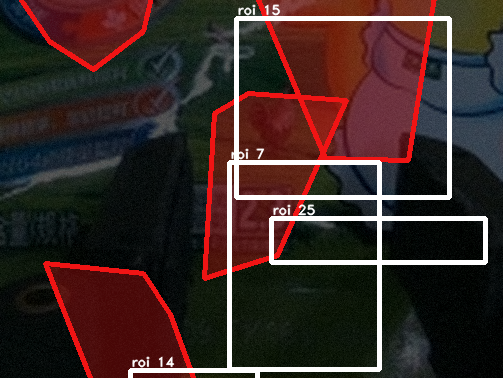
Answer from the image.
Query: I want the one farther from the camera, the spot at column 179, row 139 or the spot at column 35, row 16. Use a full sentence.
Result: Looking at the spot at column 179, row 139 and the spot at column 35, row 16, the one further back is the spot at column 35, row 16.
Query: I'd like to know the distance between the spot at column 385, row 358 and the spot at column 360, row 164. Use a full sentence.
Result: The vector from the spot at column 385, row 358 to the spot at column 360, row 164 has a length of 1.3 in.
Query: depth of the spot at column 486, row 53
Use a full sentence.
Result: The depth of the spot at column 486, row 53 is 5.0 in.
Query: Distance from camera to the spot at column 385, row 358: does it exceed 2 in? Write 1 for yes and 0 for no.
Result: 1
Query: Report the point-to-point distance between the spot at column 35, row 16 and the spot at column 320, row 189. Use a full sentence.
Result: The Euclidean distance from the spot at column 35, row 16 to the spot at column 320, row 189 measures 2.5 in.
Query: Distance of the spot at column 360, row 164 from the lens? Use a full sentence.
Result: The image puts the spot at column 360, row 164 at a depth of 4.6 in.
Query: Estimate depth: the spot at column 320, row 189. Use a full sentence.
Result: The range from the camera to the spot at column 320, row 189 is 4.5 in.
